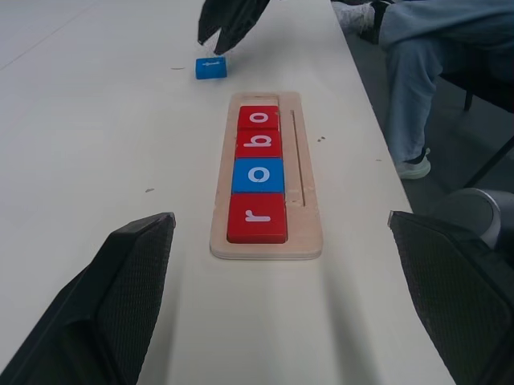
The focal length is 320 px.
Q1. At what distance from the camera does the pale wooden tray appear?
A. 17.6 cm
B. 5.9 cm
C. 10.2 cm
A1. A. 17.6 cm

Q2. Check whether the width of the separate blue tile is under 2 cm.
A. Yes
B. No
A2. B. No

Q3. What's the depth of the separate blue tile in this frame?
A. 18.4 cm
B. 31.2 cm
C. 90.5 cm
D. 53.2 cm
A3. B. 31.2 cm

